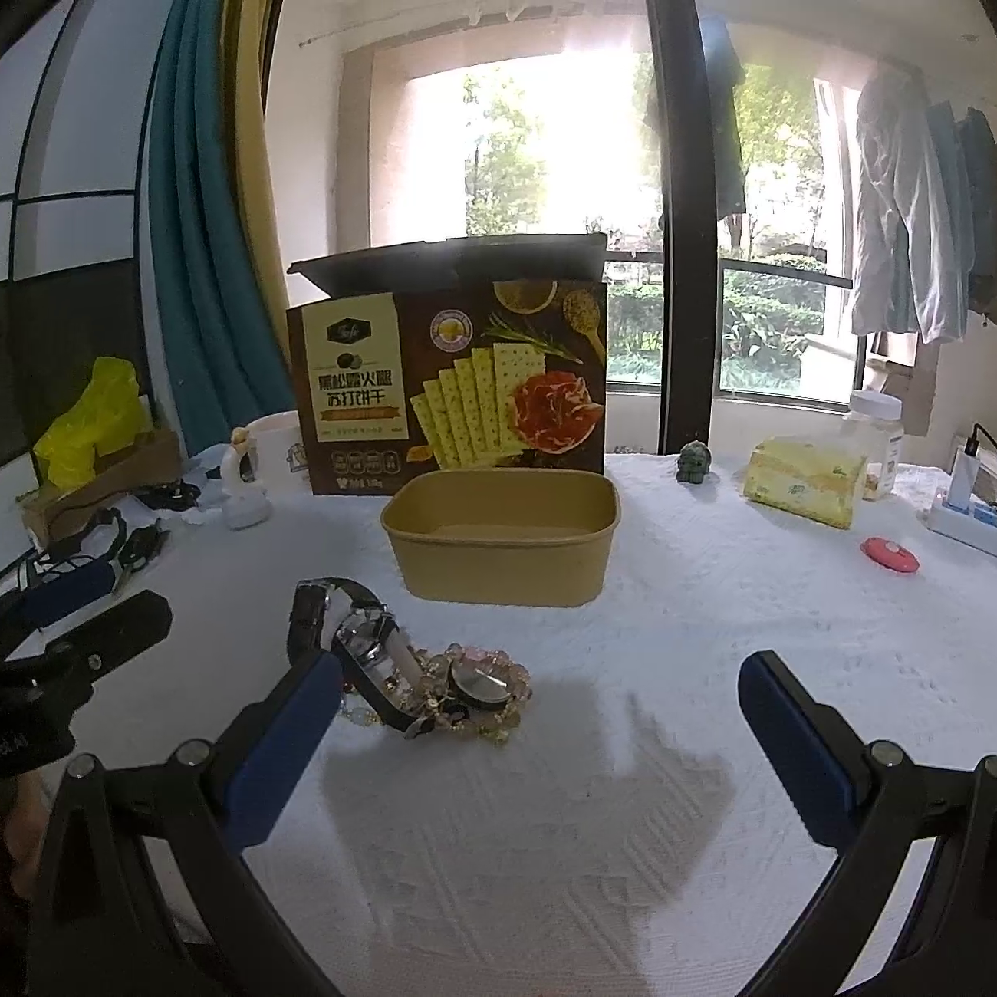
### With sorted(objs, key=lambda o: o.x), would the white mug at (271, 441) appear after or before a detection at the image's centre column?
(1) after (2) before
(2) before

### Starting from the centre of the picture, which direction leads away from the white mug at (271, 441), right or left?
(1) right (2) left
(1) right

